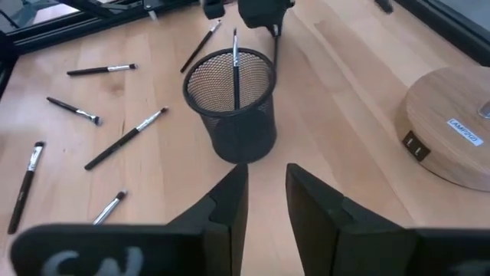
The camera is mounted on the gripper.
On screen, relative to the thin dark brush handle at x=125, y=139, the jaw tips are lower.
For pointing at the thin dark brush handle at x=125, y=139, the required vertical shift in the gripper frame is down.
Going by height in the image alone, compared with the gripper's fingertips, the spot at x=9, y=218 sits lower.
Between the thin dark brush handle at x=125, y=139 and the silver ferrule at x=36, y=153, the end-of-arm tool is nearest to the thin dark brush handle.
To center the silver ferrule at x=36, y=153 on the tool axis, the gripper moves 0.308 m left and 0.086 m down.
